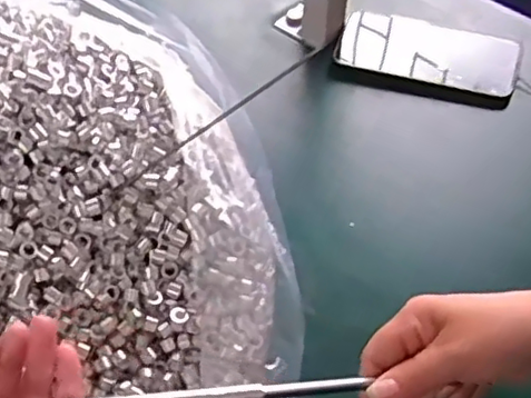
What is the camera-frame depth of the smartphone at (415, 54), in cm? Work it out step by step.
Opposite edges: (339, 38), (517, 80)
True span across the line of sight: about 17.3 cm
Apparent span = sqrt((517 - 339)^2 + (80 - 38)^2) = 183 px
Focal length: about 690 px
Distance = focal length * true span / apparent span = 690 * 17.3 / 183 = 65.2 cm
